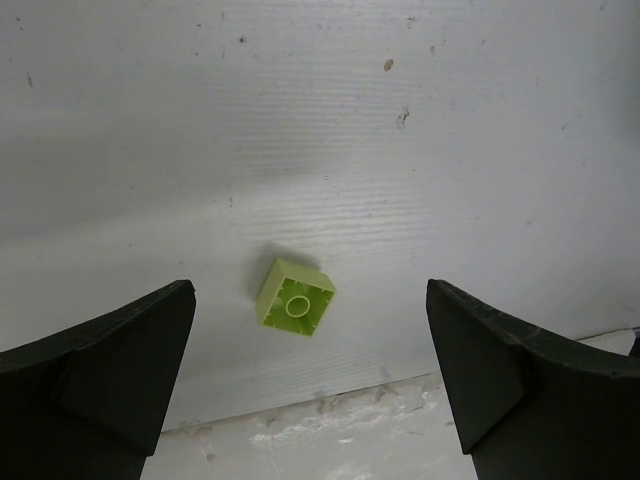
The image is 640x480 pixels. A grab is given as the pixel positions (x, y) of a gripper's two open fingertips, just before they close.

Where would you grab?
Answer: [[244, 280], [334, 303]]

